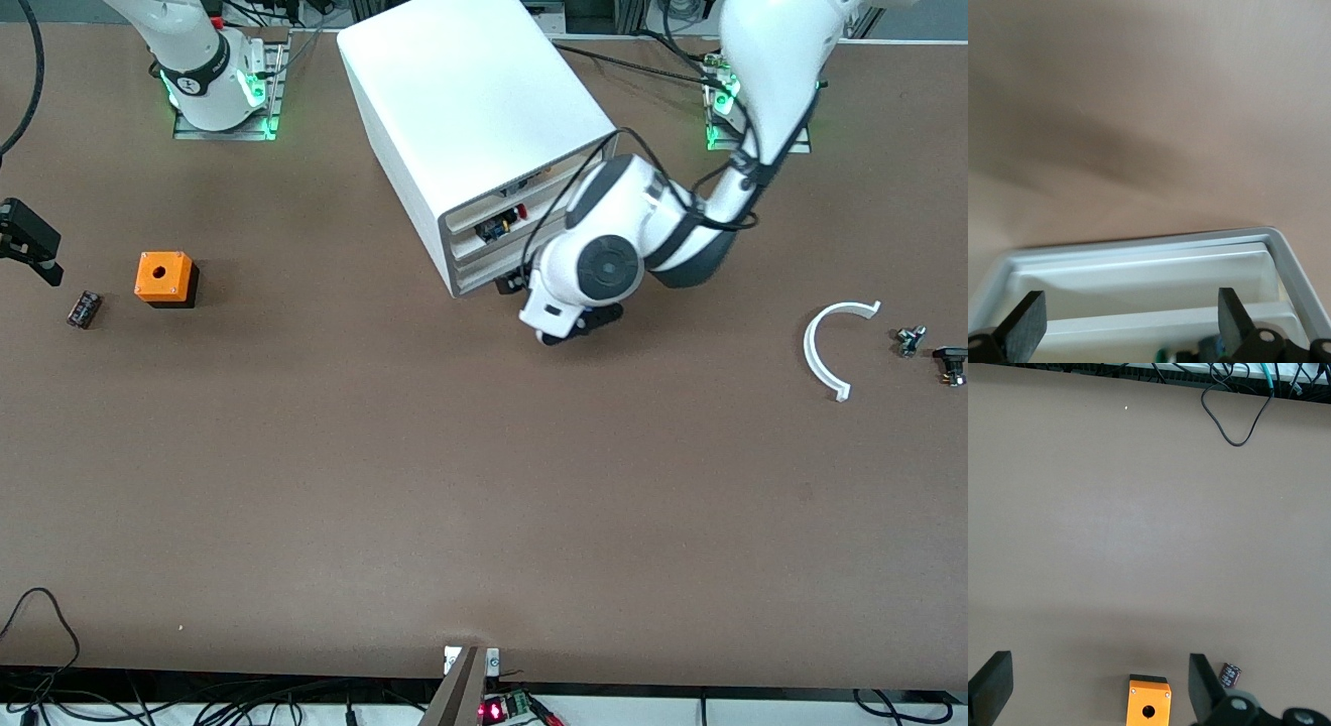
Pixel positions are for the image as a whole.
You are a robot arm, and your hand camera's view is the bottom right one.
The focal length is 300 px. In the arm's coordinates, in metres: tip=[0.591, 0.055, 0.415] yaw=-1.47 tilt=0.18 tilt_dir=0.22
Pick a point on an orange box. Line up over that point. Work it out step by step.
Orange box: pixel (1149, 706)
Spot straight below the gripper: (1121, 596)
Error right in the image ≈ 0.048 m
Error up in the image ≈ -0.189 m
Image right, in the arm's axes = (cos(yaw), sin(yaw)) = (cos(-1.47), sin(-1.47)) = (0.101, -0.995)
Image up, in the arm's axes = (-sin(yaw), cos(yaw)) = (0.995, 0.101)
Move = error right × image right + error up × image up = 0.048 × (0.101, -0.995) + (-0.189) × (0.995, 0.101) = (-0.183, -0.067) m
New position = tip + move = (0.591, 0.055) + (-0.183, -0.067) = (0.408, -0.012) m
Distance to move = √((-0.183)² + (-0.067)²) = 0.195 m
Lined up already (within 0.02 m)? 0.195 ≥ 0.02, so no
